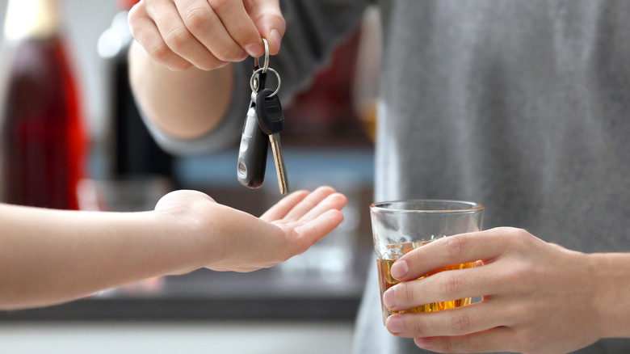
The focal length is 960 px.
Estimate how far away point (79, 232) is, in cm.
66.8
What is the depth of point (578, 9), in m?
1.014
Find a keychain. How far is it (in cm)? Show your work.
Pixel: (262, 130)
Edges: (258, 187), (265, 40)
Size in pixels = √((265 − 258)² + (187 − 40)²) = 147 px
Real size ≈ 12.2 cm
Depth = focal length × real size / size in pixels = 960 × 12.2 / 147 = 79.7 cm
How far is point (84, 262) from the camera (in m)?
0.663
